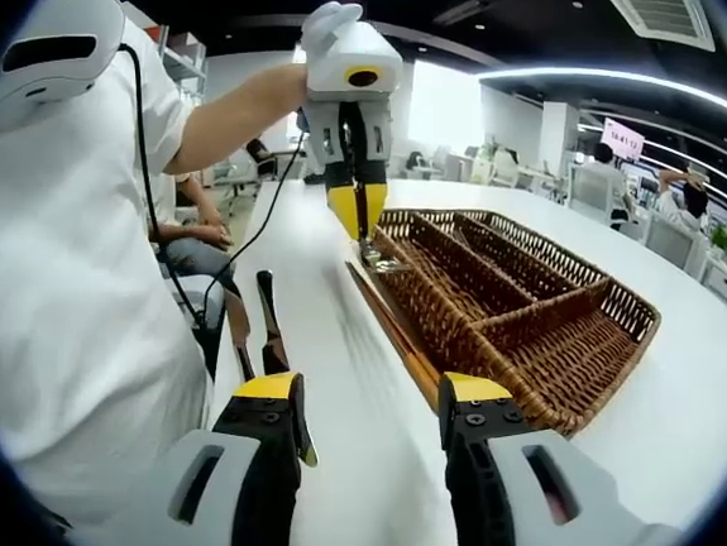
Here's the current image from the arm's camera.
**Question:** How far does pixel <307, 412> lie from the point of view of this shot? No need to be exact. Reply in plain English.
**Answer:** Pixel <307, 412> sits 16 centimetres from the camera.

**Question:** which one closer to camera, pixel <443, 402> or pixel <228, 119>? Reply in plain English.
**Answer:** For pixel <443, 402> versus pixel <228, 119>, closer to the camera is pixel <443, 402>.

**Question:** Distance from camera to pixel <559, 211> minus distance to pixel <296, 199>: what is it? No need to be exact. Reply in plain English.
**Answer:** The front-to-back separation from pixel <296, 199> back to pixel <559, 211> is 12 centimetres.

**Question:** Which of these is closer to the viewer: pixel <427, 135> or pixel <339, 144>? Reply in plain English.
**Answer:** Comparing pixel <427, 135> with pixel <339, 144>, the nearer to the camera is pixel <339, 144>.

